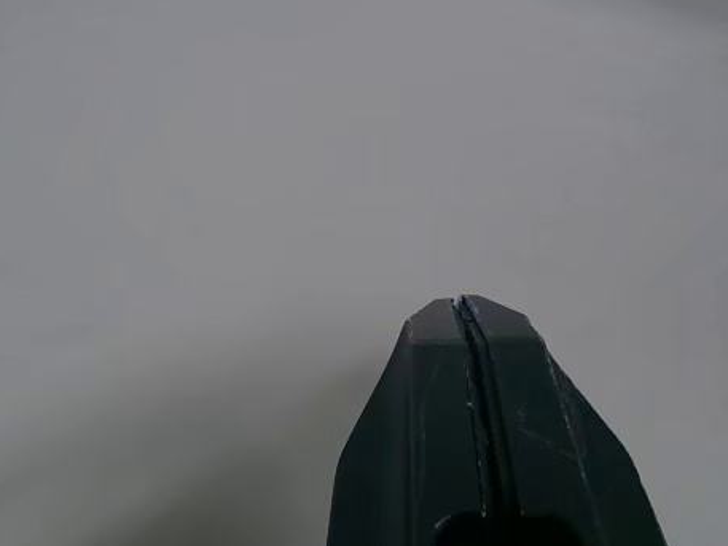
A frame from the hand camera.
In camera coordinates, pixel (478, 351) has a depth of 7 cm.
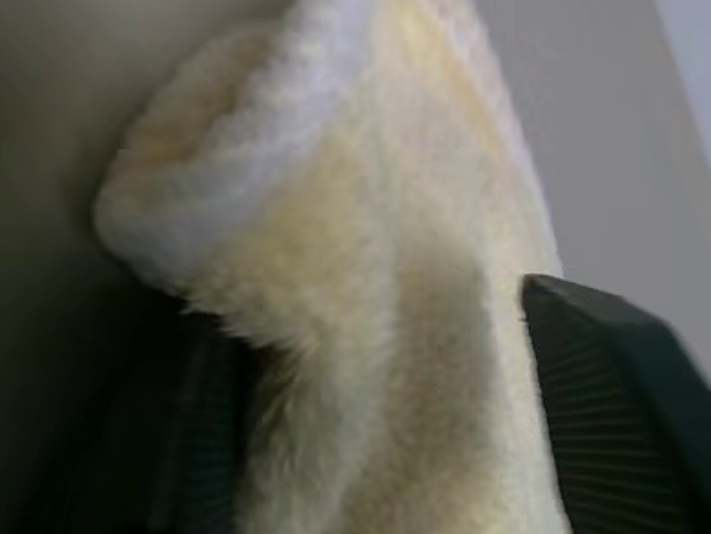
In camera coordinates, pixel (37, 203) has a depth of 8 cm.
